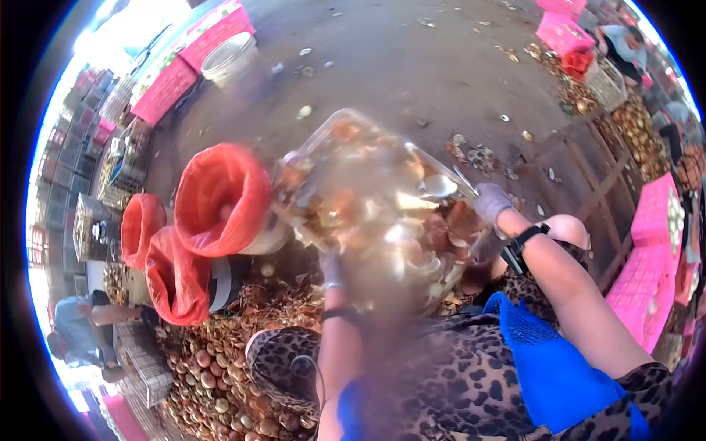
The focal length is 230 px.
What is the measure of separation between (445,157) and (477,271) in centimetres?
46.4

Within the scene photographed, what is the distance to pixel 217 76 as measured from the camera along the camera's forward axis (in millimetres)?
655

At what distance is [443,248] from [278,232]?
0.515 meters

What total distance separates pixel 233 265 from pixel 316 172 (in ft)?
1.551

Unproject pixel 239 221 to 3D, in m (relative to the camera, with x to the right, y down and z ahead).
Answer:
(-0.311, -0.015, 0.462)

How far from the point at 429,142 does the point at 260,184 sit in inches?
25.40

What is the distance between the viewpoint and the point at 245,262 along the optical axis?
735mm

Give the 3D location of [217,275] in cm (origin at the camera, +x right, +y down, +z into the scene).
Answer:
(-48.9, 14.9, 58.0)

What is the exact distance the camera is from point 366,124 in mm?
579

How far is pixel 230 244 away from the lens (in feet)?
1.512

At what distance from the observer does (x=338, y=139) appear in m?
0.554

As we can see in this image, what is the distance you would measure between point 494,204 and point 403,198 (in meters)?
0.194

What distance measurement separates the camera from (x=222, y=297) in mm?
626

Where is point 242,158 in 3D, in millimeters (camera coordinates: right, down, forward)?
(-331, -177, 487)

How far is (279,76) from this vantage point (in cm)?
95.2

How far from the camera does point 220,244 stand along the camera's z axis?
1.469 feet

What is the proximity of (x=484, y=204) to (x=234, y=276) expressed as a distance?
31.57 inches

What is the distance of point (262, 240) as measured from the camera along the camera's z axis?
0.637 m
